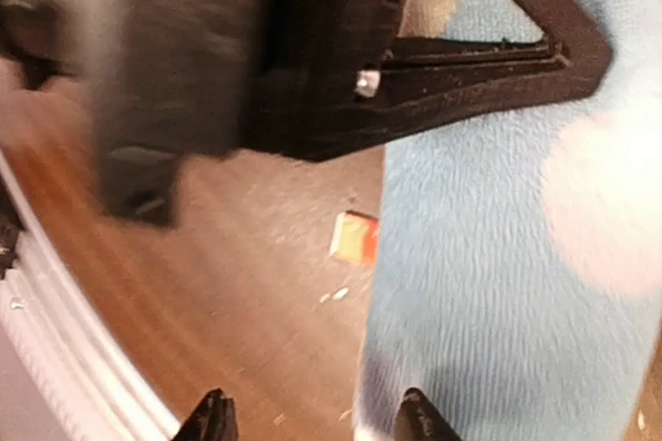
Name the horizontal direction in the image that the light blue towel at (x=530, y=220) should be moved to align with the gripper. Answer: left
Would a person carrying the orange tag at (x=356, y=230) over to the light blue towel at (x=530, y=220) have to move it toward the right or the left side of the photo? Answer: right
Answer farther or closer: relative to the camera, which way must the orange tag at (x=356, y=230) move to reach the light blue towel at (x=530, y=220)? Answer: closer
